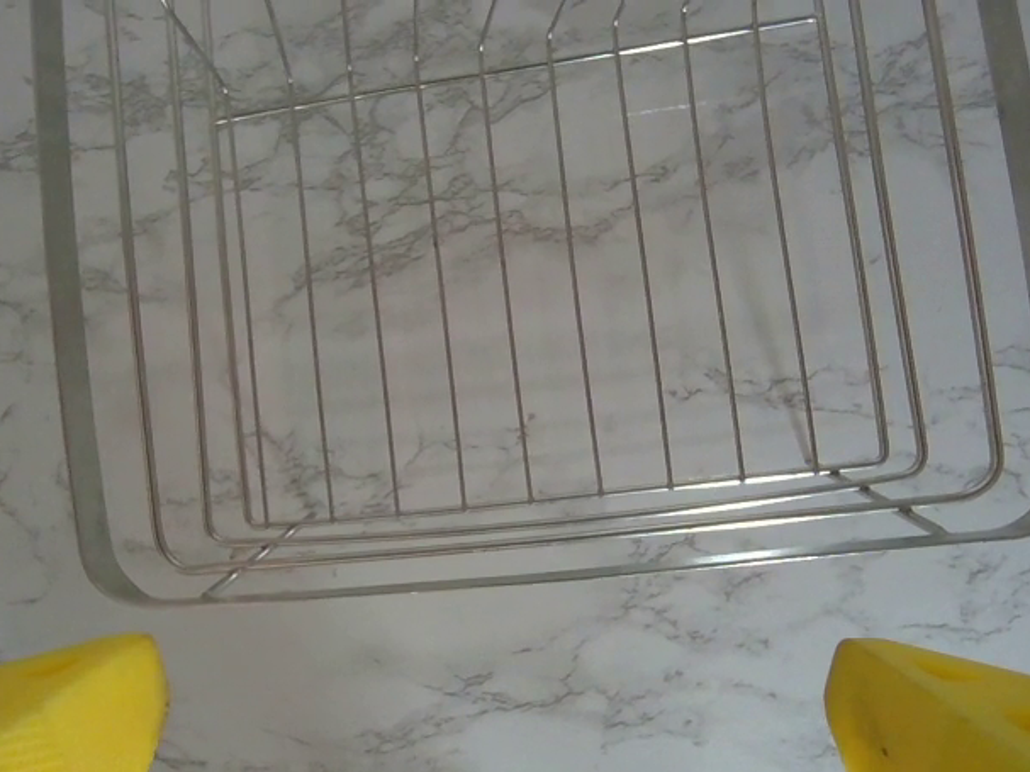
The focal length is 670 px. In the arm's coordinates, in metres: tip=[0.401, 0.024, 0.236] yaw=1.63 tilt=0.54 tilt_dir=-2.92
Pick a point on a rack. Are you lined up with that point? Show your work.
Rack: at (68, 426)
Spot straight below the gripper: (544, 536)
Error right in the image ~ -0.159 m
Error up in the image ~ 0.043 m
Image right, in the arm's axes = (cos(yaw), sin(yaw)) = (cos(1.63), sin(1.63)) = (-0.059, 0.998)
Image up, in the arm's axes = (-sin(yaw), cos(yaw)) = (-0.998, -0.059)
Move = error right * image right + error up * image up = -0.159 * (-0.059, 0.998) + 0.043 * (-0.998, -0.059) = (-0.034, -0.161) m
Target = tip + move = (0.401, 0.024) + (-0.034, -0.161) = (0.367, -0.137) m
Distance to move = sqrt((-0.034)**2 + (-0.161)**2) = 0.165 m
Lined up (within 0.02 m)? 0.165 >= 0.02, so no
